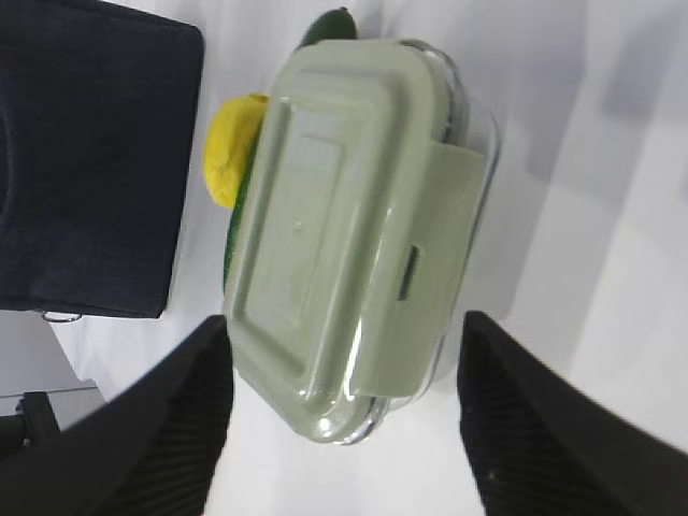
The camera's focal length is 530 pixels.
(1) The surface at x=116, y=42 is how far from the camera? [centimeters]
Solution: It's about 39.0 centimeters away.
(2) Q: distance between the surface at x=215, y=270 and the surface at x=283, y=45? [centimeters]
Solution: Straight line: 16.4 centimeters.
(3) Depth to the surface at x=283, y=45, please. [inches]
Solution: The depth is 13.6 inches.
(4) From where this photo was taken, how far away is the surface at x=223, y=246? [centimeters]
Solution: The depth is 38.0 centimeters.
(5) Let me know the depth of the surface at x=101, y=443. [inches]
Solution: It's roughly 2.8 inches from the lens.
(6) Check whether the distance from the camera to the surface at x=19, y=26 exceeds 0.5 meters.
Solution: nope
